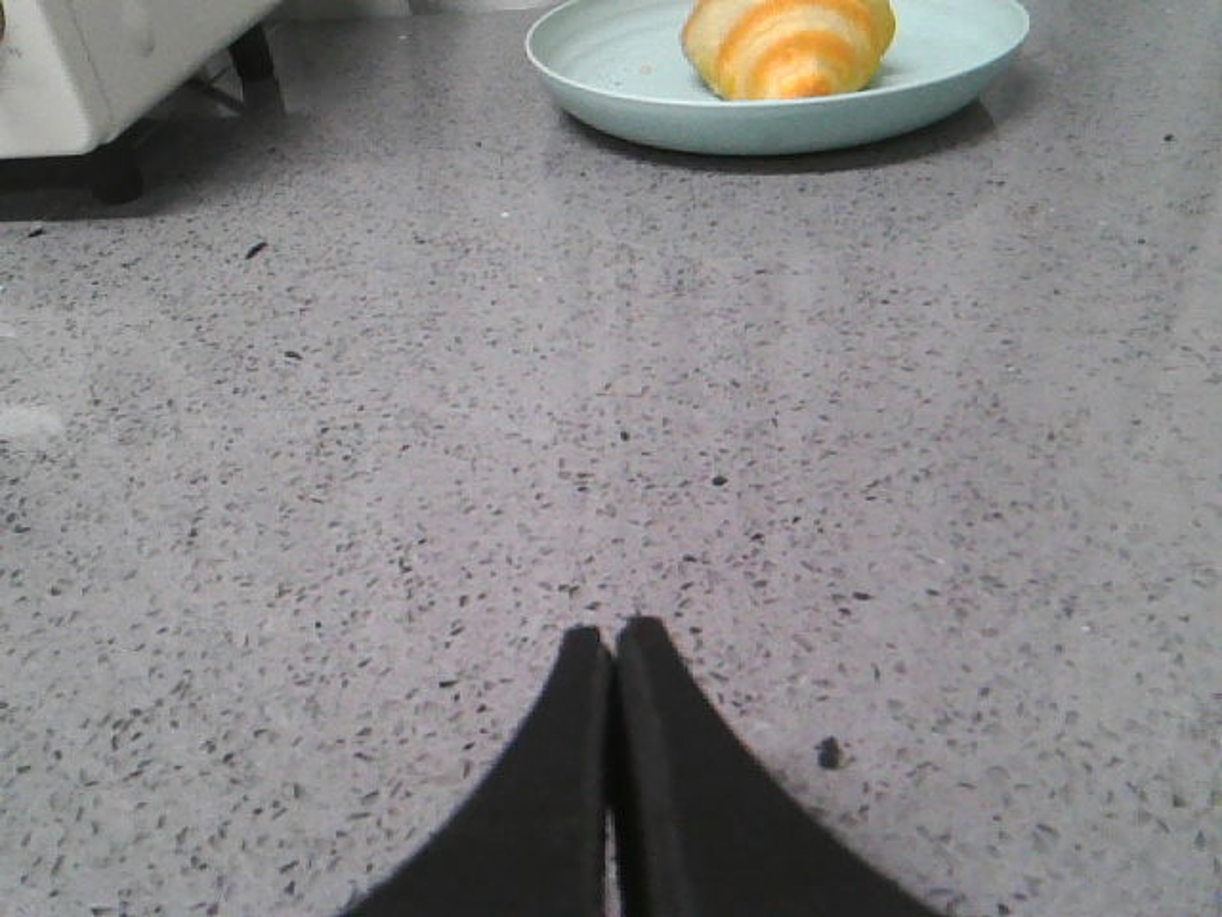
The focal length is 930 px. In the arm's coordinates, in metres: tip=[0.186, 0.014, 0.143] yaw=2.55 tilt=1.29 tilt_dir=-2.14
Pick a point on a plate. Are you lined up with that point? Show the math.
Plate: at (631, 77)
Spot straight below the gripper: (650, 868)
Gap right in the picture ≈ 0.009 m, after correcting for the viewing angle (in raw pixels, the point is left of the landing spot)
Gap up in the picture ≈ 0.365 m
Picture right, in the arm's axes = (cos(yaw), sin(yaw)) = (cos(2.55), sin(2.55)) = (-0.830, 0.558)
Picture up, in the arm's axes = (-sin(yaw), cos(yaw)) = (-0.558, -0.830)
Move = gap right · picture right + gap up · picture up = 0.009 · (-0.830, 0.558) + 0.365 · (-0.558, -0.830) = (-0.211, -0.298) m
Target = tip + move = (0.186, 0.014) + (-0.211, -0.298) = (-0.025, -0.284) m
Length of the move = √((-0.211)² + (-0.298)²) = 0.365 m
Lined up (within 0.02 m)? 0.365 ≥ 0.02, so no
